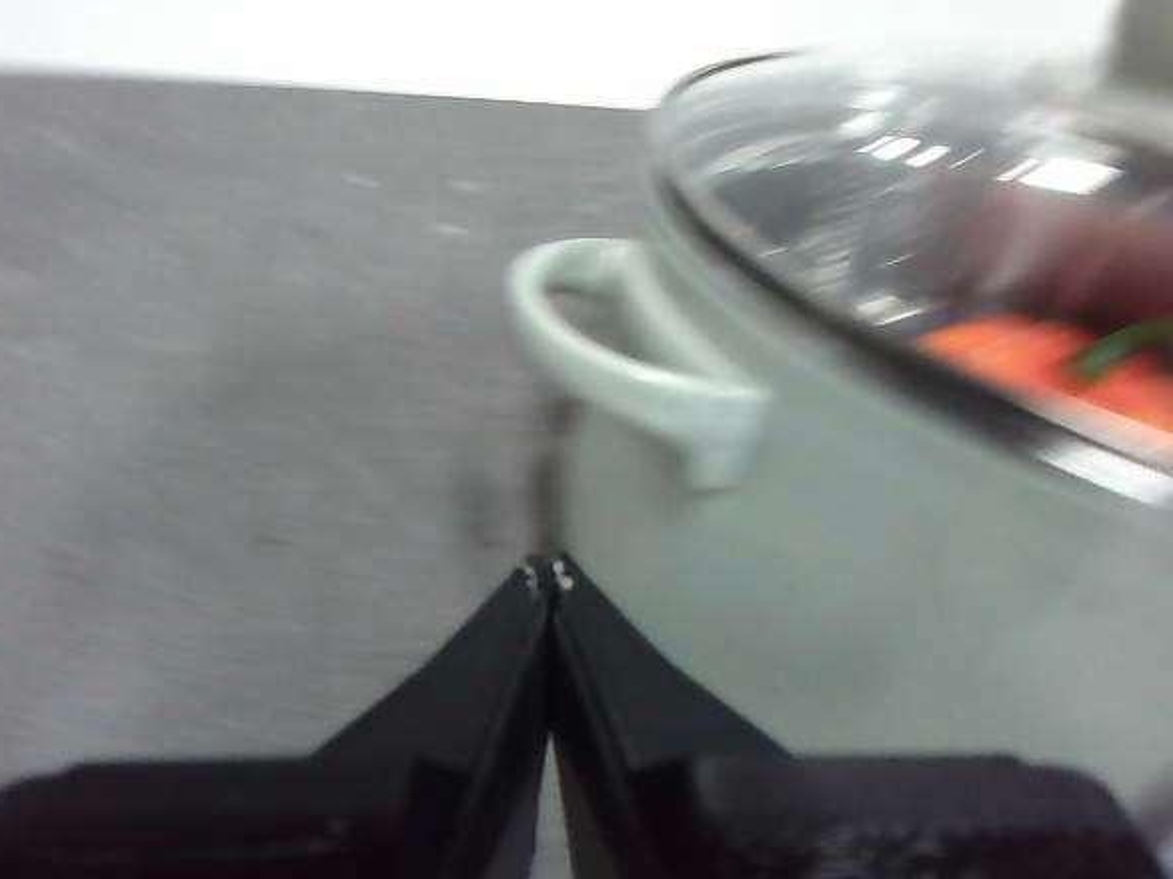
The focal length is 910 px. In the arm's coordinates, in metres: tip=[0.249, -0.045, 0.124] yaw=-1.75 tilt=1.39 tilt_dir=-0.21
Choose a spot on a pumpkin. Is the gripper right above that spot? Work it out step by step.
Pumpkin: at (1063, 353)
Where the gripper would land: below the image
Offset right in the image ≈ 0.181 m
Offset up in the image ≈ 0.175 m
Image right, in the arm's axes = (cos(yaw), sin(yaw)) = (cos(-1.75), sin(-1.75)) = (-0.178, -0.984)
Image up, in the arm's axes = (-sin(yaw), cos(yaw)) = (0.984, -0.178)
Move = offset right · image right + offset up · image up = 0.181 · (-0.178, -0.984) + 0.175 · (0.984, -0.178) = (0.140, -0.209) m
New position = tip + move = (0.249, -0.045) + (0.140, -0.209) = (0.389, -0.254) m
Length of the move = √(0.140² + (-0.209)²) = 0.252 m
Lined up (within 0.02 m)? 0.252 ≥ 0.02, so no
